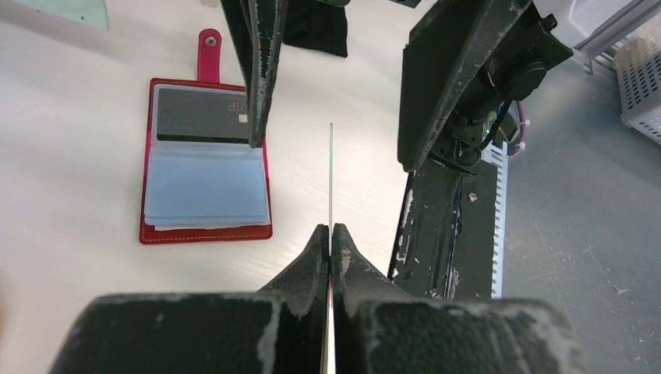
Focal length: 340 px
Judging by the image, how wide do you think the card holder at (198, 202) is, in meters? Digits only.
0.101
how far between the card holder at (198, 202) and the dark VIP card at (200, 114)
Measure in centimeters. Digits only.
8.7
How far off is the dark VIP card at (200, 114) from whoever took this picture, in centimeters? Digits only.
31.0
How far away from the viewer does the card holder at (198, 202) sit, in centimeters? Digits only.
27.8
